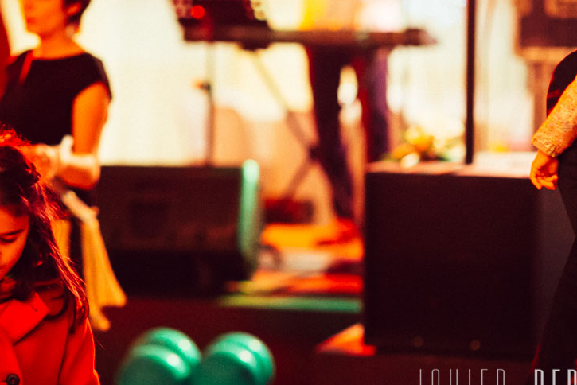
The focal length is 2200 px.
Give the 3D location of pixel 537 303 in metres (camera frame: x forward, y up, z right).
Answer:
(5.61, -0.28, 0.63)

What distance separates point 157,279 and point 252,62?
798 centimetres

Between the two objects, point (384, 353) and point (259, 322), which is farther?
point (259, 322)

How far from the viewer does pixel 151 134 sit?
52.0 feet

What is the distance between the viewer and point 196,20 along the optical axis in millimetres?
8288

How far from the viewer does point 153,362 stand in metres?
6.44

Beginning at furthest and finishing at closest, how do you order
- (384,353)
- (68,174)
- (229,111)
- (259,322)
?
(229,111) → (259,322) → (384,353) → (68,174)

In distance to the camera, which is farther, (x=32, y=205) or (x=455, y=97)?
(x=455, y=97)

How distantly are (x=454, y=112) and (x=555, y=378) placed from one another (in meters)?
11.6

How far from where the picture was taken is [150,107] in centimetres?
1578

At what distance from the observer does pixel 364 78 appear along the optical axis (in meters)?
9.72

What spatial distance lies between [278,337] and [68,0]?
3.23m

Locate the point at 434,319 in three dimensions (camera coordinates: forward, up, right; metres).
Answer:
(5.79, -0.33, 0.38)

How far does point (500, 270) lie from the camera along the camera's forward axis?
5.67m

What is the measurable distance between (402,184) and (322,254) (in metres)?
4.15

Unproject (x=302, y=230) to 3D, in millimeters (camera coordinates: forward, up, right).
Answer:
(11934, -205, 73)

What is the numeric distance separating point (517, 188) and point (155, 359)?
1.38 m

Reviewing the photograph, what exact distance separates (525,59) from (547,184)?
26.0ft

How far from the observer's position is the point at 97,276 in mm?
5087

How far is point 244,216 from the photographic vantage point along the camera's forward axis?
26.1 ft

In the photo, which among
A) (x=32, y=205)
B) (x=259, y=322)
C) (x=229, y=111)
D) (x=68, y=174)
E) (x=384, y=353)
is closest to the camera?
(x=32, y=205)

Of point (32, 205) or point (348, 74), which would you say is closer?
point (32, 205)

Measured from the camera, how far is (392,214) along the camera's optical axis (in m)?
5.84
